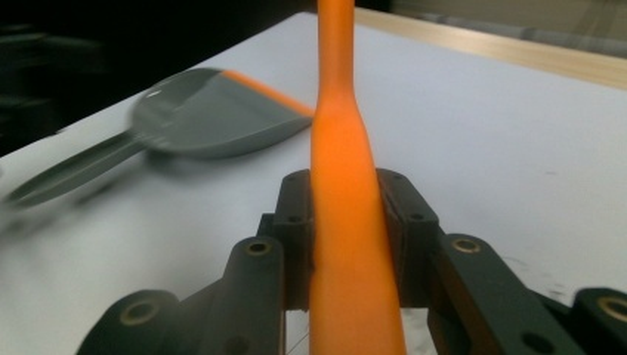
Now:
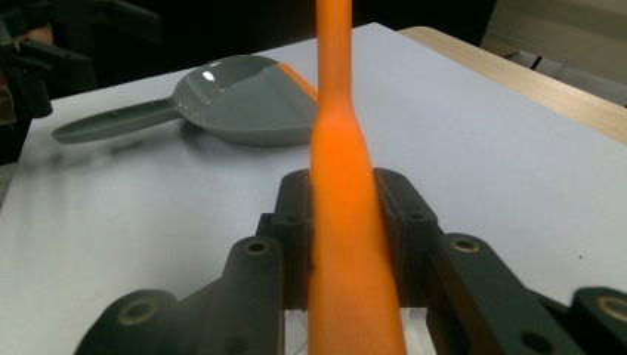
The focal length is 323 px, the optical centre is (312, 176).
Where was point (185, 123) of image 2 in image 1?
[150, 153]
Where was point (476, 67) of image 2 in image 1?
[408, 34]
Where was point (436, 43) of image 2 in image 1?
[365, 20]
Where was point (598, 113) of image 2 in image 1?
[520, 51]
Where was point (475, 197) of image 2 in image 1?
[452, 148]
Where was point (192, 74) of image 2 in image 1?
[142, 101]
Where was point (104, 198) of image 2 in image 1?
[92, 252]
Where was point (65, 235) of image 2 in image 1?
[64, 302]
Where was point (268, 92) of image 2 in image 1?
[224, 101]
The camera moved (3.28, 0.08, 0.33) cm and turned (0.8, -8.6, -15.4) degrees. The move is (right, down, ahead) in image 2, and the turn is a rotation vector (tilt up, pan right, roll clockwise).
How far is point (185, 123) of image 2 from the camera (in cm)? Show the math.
In image 1: (150, 153)
Lens distortion: small
With the camera's turn undone = (150, 153) rotated by (-0.8, 8.6, 15.4) degrees = (217, 125)
Shift in x = 217 - 185 = 32 px
Pixels from centre = 217 - 312 = -95 px
Depth = (focal length · move right - pixels from centre · move ahead) / shift = (323 · 3.28 - (-95) · 0.33) / 32 = (1059.44 - (-31.35)) / 32 = 1090.79 / 32 = 34.1 cm
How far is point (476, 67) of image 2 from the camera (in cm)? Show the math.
In image 1: (408, 34)
Lens distortion: small
With the camera's turn undone = (408, 34) rotated by (-0.8, 8.6, 15.4) degrees = (499, 69)
Shift in x = 499 - 476 = 23 px
Pixels from centre = 499 - 312 = 187 px
Depth = (focal length · move right - pixels from centre · move ahead) / shift = (323 · 3.28 - 187 · 0.33) / 23 = (1059.44 - 61.71) / 23 = 997.73 / 23 = 43.4 cm
